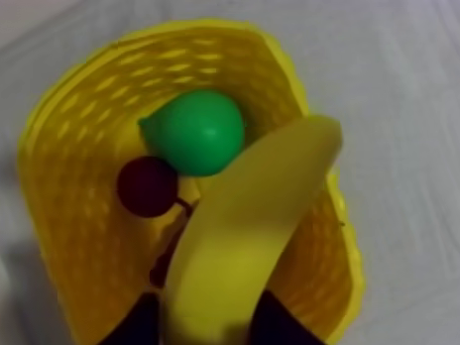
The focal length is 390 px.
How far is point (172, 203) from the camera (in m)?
0.309
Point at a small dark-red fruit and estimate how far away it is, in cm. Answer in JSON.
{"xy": [146, 184], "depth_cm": 30.0}
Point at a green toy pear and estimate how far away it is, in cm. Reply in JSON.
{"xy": [196, 132], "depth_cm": 27.5}
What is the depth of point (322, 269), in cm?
25.8
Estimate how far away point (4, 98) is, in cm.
38.3
